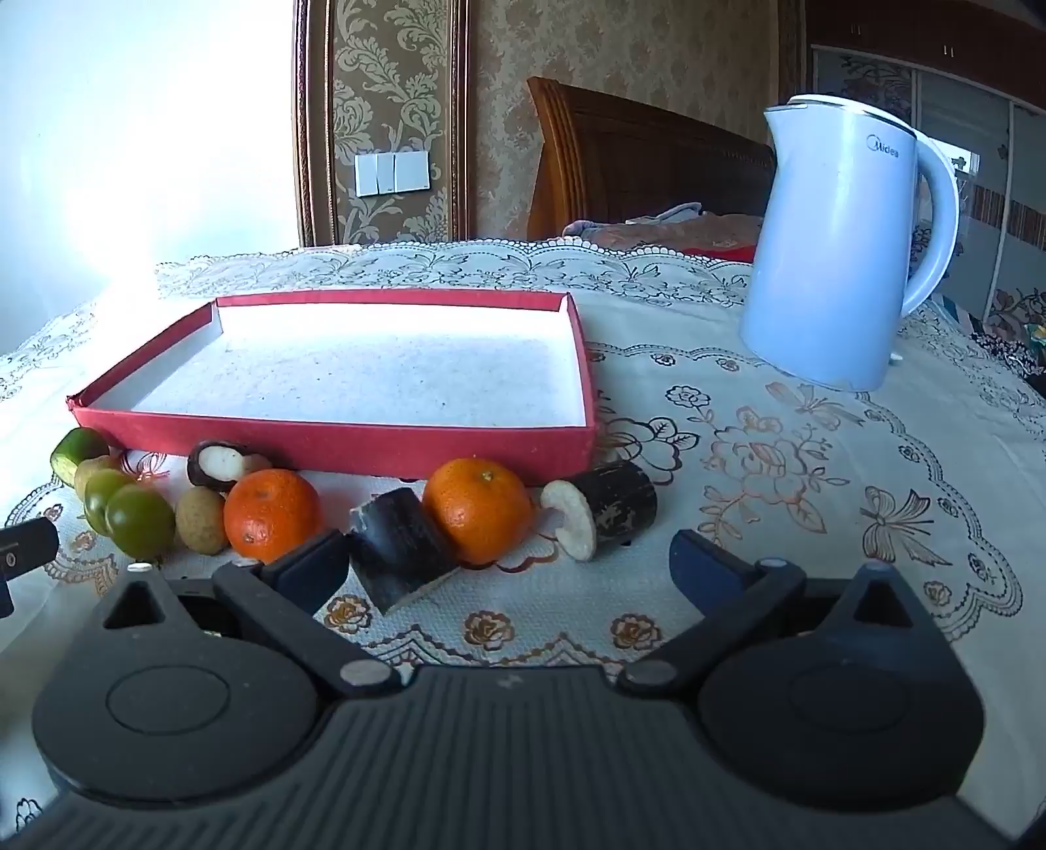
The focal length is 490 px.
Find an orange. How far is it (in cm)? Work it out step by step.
Position in the image: (477, 500)
Endpoints: (451, 461), (510, 550)
Span in the image = √((510 − 451)² + (550 − 461)²) = 107 px
Actual span ≈ 4.2 cm
Depth = focal length × actual span / span in the image = 490 × 4.2 / 107 = 19.2 cm
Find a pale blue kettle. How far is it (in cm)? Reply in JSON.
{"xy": [829, 290], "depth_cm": 30.6}
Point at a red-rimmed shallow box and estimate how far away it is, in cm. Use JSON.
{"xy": [365, 382], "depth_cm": 30.9}
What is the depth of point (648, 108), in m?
1.362
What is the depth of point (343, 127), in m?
0.810
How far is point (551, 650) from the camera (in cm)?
15.3
